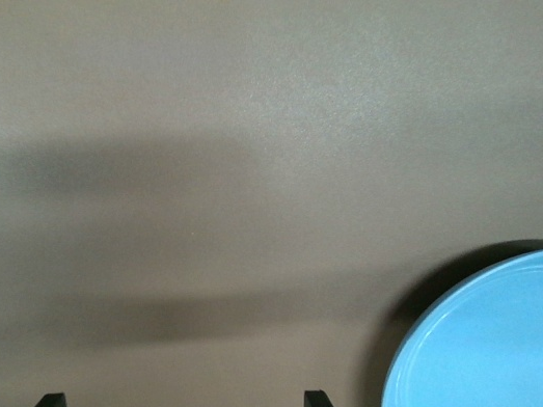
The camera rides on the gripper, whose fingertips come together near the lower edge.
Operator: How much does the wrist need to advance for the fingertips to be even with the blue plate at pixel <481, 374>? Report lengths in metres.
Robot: 0.090 m
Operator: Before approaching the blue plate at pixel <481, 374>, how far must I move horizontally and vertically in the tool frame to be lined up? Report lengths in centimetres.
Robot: 18.6 cm right, then 3.2 cm down
